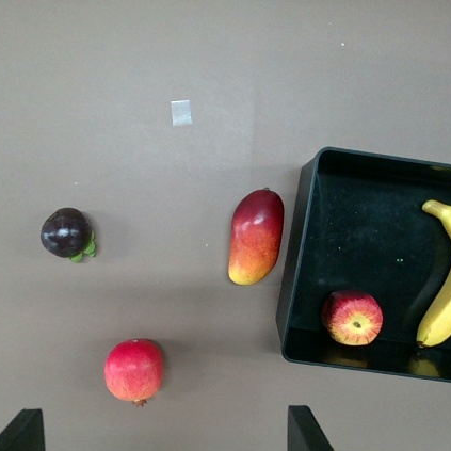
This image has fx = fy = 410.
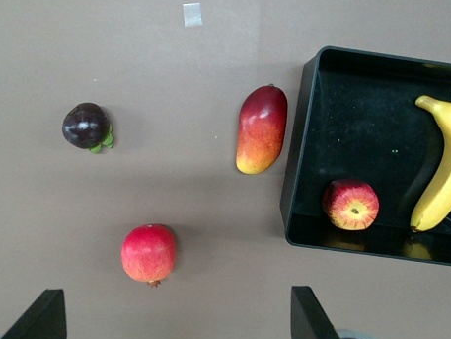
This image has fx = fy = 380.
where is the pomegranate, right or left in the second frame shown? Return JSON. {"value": "left"}
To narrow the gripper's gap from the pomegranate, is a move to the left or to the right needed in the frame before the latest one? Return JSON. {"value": "left"}
